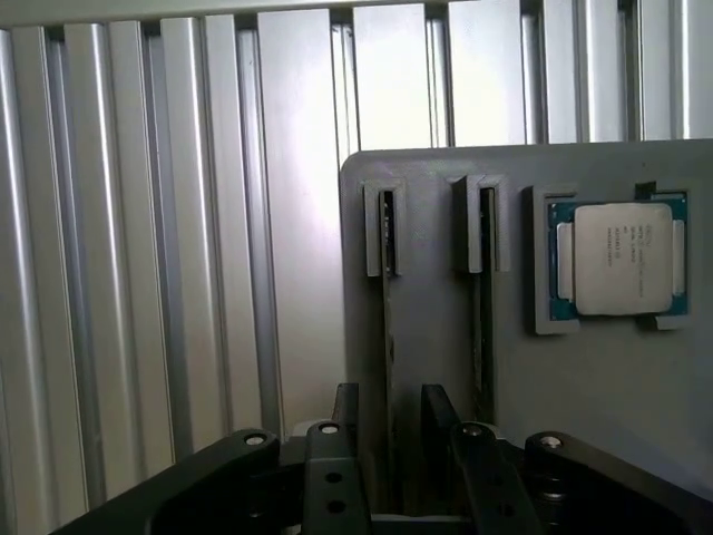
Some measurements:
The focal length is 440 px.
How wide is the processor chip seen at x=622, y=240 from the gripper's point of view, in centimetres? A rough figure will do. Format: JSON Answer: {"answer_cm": 4}
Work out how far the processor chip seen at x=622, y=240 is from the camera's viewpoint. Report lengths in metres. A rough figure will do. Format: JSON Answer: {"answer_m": 0.16}
